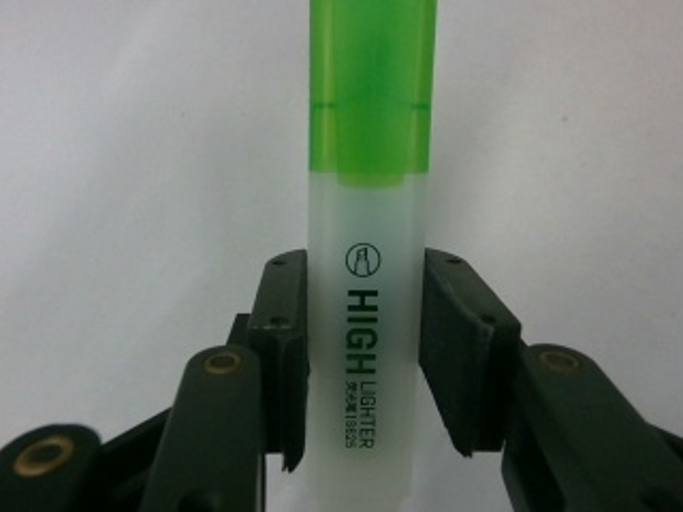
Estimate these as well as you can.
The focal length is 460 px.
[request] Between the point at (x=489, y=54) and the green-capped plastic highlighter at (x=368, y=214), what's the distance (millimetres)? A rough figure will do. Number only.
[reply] 108
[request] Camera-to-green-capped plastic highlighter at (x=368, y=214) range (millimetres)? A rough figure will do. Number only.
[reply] 85
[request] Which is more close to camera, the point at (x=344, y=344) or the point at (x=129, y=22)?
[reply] point at (x=344, y=344)
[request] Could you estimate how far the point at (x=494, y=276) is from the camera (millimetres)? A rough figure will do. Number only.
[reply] 150
